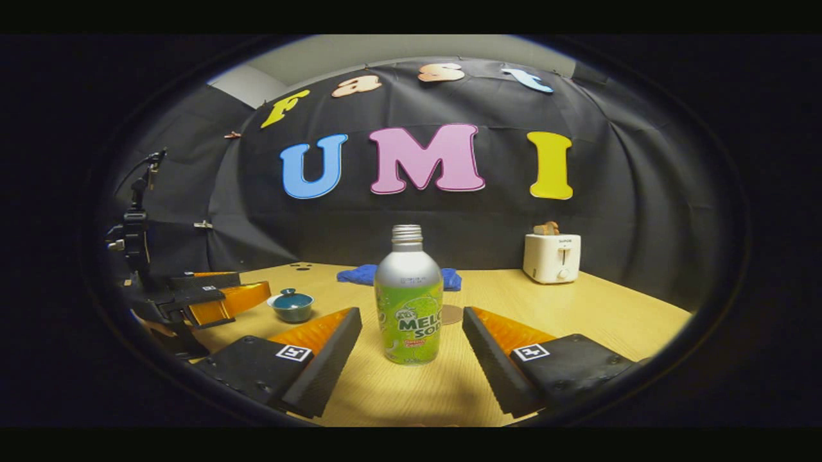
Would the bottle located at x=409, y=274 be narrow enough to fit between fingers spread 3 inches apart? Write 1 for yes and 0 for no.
1

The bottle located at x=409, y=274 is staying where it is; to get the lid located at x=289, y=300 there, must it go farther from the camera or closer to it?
closer

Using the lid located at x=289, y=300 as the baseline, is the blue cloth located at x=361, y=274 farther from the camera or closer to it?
farther

